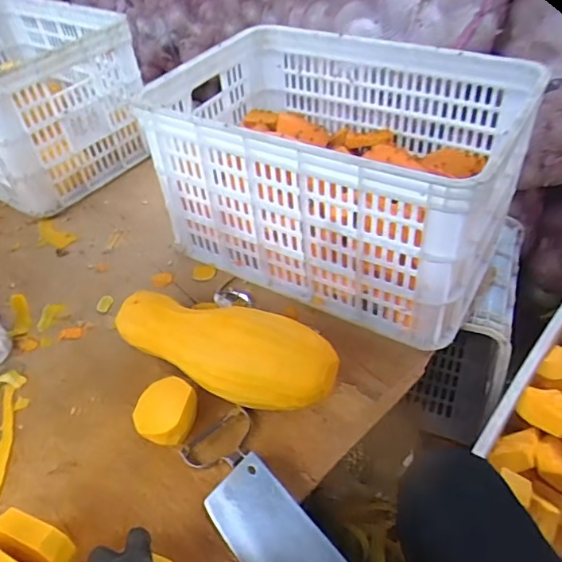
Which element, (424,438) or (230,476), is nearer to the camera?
(230,476)

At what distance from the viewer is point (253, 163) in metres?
0.636

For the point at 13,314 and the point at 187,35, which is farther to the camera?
the point at 187,35

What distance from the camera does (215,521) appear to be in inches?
22.00

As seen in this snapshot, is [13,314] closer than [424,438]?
Yes

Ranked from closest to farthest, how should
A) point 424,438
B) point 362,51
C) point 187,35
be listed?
point 362,51 → point 424,438 → point 187,35

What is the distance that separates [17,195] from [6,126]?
6.08 inches

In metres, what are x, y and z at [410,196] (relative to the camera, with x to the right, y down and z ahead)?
(0.137, -0.089, 0.537)

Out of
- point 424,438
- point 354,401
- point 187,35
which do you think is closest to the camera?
point 354,401

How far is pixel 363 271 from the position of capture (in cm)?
66.3

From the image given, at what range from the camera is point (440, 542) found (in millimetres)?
525

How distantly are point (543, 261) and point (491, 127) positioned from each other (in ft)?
1.137

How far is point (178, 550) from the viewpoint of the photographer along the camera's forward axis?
0.546 metres

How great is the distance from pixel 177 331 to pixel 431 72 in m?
0.487

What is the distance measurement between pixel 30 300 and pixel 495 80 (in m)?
0.752

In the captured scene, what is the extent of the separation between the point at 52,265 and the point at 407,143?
2.024 feet

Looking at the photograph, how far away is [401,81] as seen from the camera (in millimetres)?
728

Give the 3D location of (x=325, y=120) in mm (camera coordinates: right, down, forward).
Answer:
(75, -270, 851)

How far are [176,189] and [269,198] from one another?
0.170m

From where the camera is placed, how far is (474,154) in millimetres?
728

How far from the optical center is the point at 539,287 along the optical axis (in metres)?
0.958

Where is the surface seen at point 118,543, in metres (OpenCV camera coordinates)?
(-0.172, 0.279, 0.555)

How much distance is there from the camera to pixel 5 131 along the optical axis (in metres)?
0.821
